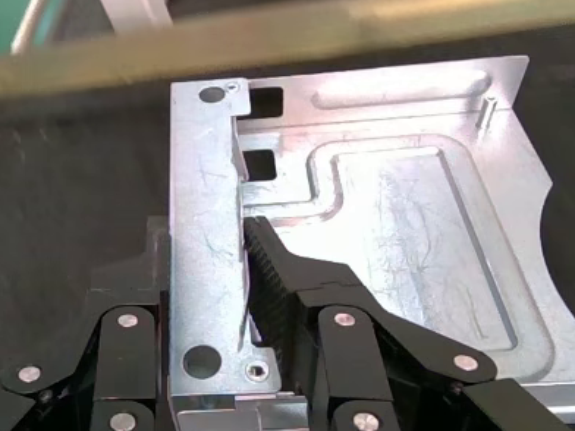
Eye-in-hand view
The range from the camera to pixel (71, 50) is 14 inches.
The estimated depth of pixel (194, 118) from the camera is 8 inches.
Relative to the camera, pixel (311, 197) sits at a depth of 8 inches.
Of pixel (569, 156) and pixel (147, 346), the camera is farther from pixel (569, 156).
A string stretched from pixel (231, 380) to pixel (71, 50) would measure 11 inches.
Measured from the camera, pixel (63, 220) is 10 inches away.
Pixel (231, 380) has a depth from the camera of 5 inches.
